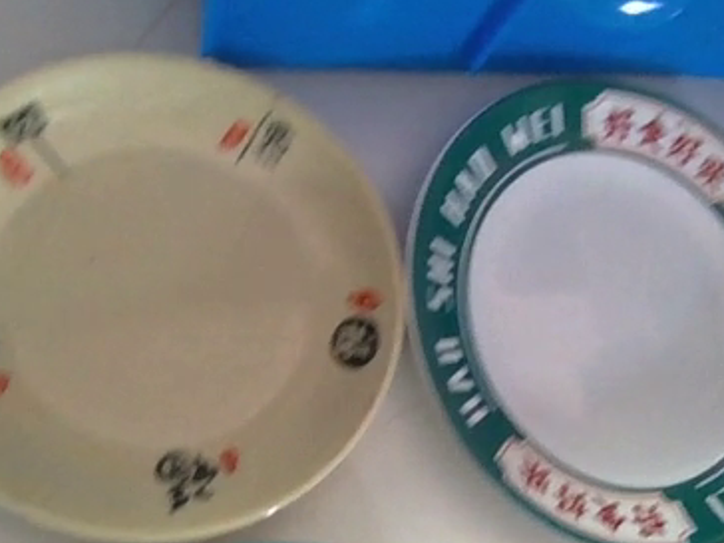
what is distance of point (452,176) to the camera
No need to be exact.

Looks like 28 centimetres.

Does point (299,291) appear deeper in the image than point (72,518)? Yes or no?

Yes.

Looking at this photo, what's the depth of the cream plate at (136,305)? No need to be exact.

That's 25 centimetres.

What's the distance from my viewpoint to point (62,142)? No need to be exact.

I'd estimate 25 centimetres.

i need the depth for point (345,245)
No need to be exact.

About 27 centimetres.

What distance is point (543,289) from the camera at? No need to be exact.

I'd estimate 29 centimetres.

What's the camera's distance to point (183,54)? No need to be exact.

Around 28 centimetres.

